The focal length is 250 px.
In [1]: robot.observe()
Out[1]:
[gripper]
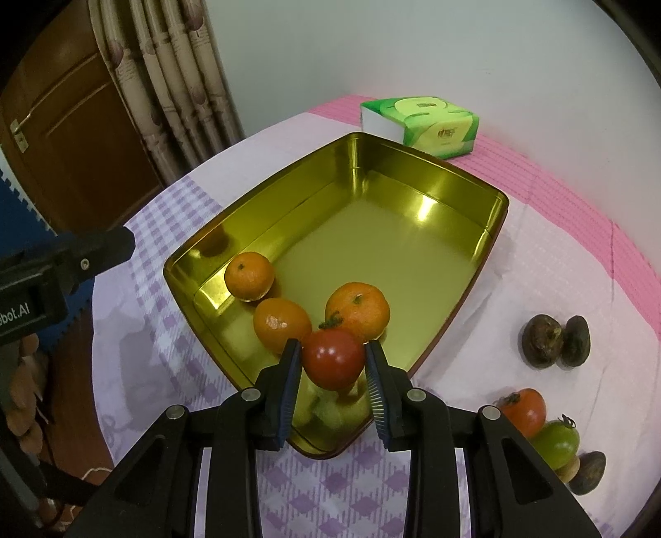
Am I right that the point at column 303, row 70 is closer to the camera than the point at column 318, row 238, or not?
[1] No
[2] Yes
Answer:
[1] No
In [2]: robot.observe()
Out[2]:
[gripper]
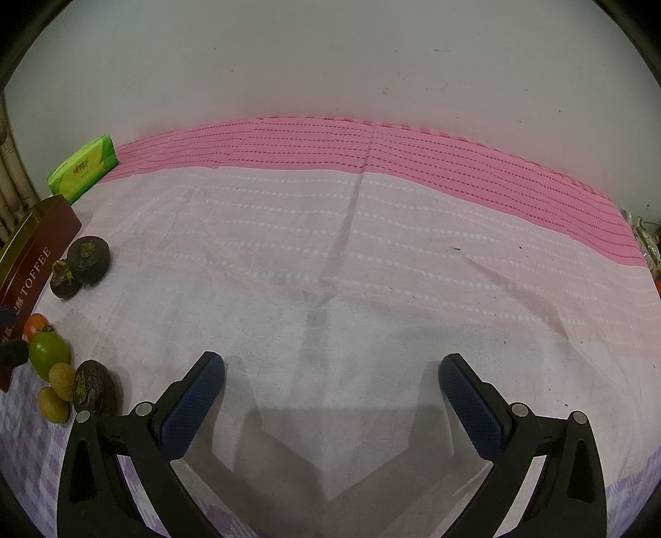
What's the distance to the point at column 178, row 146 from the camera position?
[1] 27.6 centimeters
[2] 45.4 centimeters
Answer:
[1] 27.6 centimeters
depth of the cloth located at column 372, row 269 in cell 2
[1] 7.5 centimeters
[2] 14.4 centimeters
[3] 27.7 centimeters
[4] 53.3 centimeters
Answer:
[2] 14.4 centimeters
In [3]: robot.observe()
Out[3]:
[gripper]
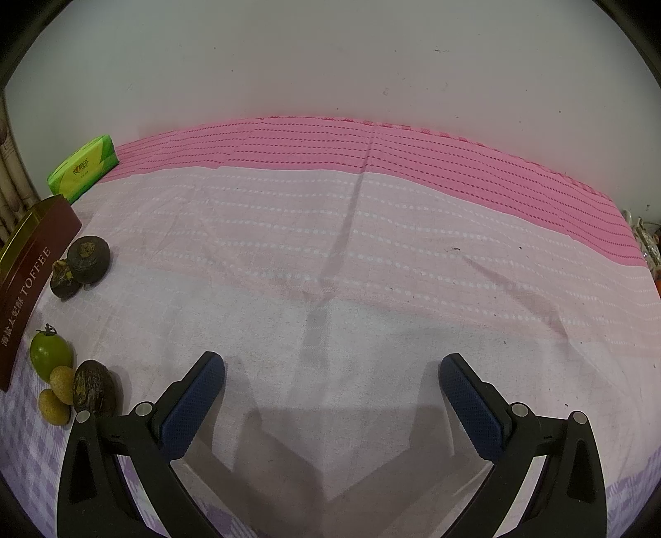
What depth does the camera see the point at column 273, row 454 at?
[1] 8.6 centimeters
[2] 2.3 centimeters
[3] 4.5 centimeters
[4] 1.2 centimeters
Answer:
[1] 8.6 centimeters
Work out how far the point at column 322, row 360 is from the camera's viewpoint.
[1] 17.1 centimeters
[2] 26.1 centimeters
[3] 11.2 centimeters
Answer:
[3] 11.2 centimeters
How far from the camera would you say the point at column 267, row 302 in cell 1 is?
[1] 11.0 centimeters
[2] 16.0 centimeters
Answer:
[2] 16.0 centimeters
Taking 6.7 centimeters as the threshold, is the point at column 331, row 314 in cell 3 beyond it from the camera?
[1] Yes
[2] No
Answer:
[1] Yes
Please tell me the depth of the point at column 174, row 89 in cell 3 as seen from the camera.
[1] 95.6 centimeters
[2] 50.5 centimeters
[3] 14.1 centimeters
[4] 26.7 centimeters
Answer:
[4] 26.7 centimeters
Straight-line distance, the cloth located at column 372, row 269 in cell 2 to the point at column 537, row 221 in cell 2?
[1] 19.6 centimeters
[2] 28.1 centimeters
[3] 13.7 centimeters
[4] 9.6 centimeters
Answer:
[1] 19.6 centimeters
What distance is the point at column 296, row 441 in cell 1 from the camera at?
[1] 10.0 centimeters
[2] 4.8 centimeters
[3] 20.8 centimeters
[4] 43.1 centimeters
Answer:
[1] 10.0 centimeters
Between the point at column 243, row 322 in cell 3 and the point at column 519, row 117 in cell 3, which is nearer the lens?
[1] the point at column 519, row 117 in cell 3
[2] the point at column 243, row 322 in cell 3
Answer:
[2] the point at column 243, row 322 in cell 3
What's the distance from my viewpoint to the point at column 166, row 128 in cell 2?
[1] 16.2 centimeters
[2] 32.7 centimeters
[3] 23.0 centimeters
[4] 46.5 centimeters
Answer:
[2] 32.7 centimeters
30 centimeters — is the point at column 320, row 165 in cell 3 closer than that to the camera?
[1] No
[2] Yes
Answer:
[2] Yes
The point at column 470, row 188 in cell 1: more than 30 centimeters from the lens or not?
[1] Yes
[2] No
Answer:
[2] No
